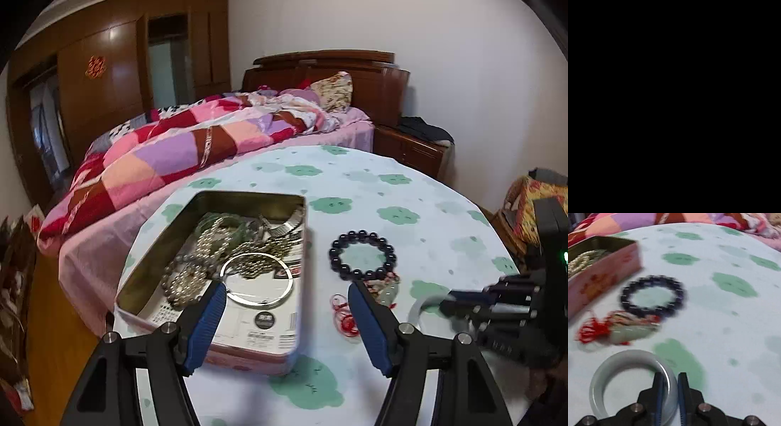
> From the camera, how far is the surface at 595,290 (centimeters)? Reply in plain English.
Along the camera's viewing axis, the surface at 595,290 is 19 cm out.
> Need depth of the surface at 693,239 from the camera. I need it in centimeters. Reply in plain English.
The image puts the surface at 693,239 at a depth of 32 cm.
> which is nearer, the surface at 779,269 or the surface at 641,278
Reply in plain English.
The surface at 779,269 and the surface at 641,278 differ in depth, and the closer of them is the surface at 641,278.
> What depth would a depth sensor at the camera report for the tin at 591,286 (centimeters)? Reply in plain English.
The tin at 591,286 sits 18 cm from the camera.
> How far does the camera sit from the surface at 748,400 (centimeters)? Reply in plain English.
Measured from the camera, the surface at 748,400 is 11 cm away.
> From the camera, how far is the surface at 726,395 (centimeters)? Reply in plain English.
The camera sees the surface at 726,395 at a depth of 11 cm.
